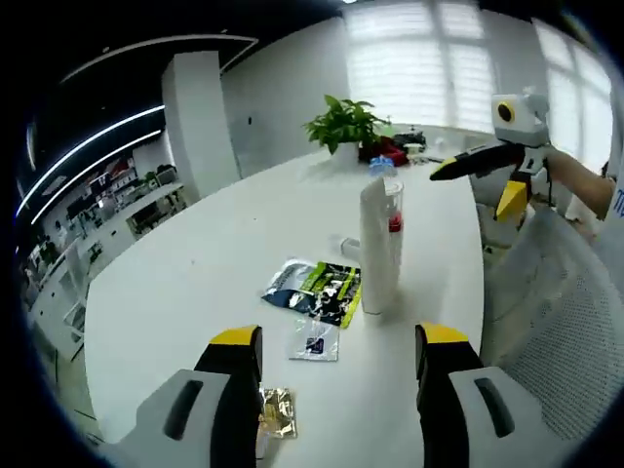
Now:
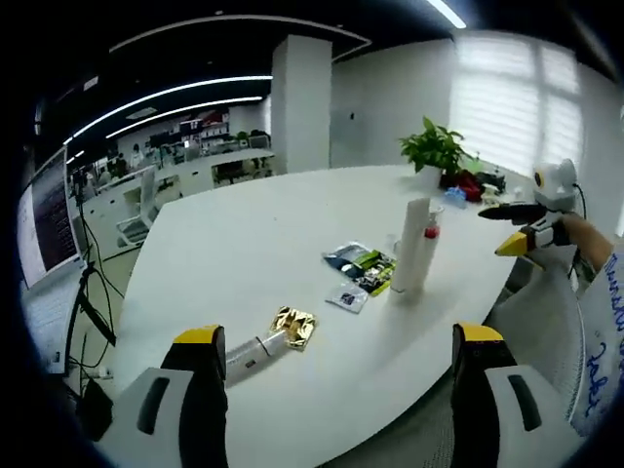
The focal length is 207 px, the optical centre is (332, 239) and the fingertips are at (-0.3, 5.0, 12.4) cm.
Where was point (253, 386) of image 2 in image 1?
out of view
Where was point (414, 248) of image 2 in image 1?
[382, 251]
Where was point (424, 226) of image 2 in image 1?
[386, 218]
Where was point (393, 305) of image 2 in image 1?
[376, 332]
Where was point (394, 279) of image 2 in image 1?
[365, 299]
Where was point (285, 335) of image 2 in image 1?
[265, 428]
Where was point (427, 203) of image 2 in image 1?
[382, 185]
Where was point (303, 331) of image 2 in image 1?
[285, 412]
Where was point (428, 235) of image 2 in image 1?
[393, 228]
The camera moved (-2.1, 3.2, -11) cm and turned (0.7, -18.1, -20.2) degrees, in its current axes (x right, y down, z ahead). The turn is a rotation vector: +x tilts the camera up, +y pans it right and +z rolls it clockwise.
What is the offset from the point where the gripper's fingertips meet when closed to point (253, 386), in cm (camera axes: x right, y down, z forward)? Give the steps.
Same point in image 1: out of view, so can't triangulate
Depth by eye ≈ 20.5 cm
Right of the camera ≈ -10.4 cm
Down from the camera ≈ 19.3 cm
From the fingertips = (right, down, depth) - fingertips = (-10.4, 19.3, 20.5) - (-0.3, 5.0, 12.4) = (-10.1, 14.3, 8.1) cm
Between the fingers? no
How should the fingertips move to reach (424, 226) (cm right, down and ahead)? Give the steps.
Same point in image 1: (386, 218)
Lens distortion: too large to triangulate
Depth by eye ≈ 28.0 cm
Right of the camera ≈ 13.4 cm
Down from the camera ≈ -1.8 cm
From the fingertips = (right, down, depth) - fingertips = (13.4, -1.8, 28.0) - (-0.3, 5.0, 12.4) = (13.7, -6.8, 15.6) cm
Between the fingers? no
